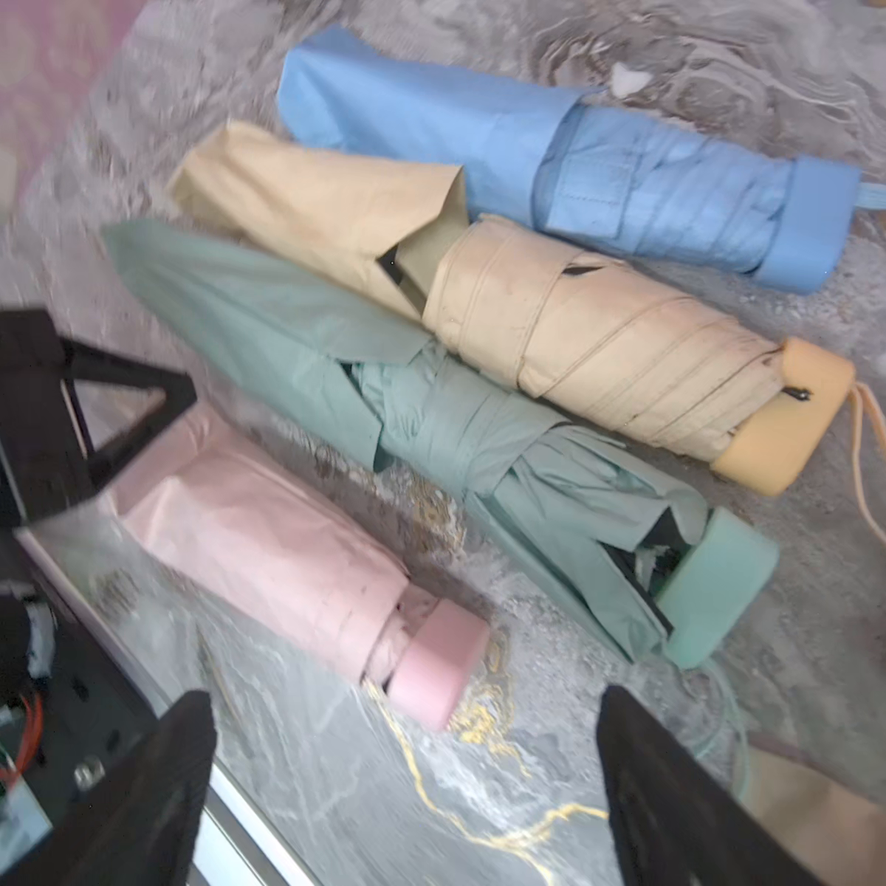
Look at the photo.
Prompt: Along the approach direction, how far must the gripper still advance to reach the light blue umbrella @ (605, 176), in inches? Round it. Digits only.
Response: 7

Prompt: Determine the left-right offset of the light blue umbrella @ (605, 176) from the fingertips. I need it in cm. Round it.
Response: 9 to the right

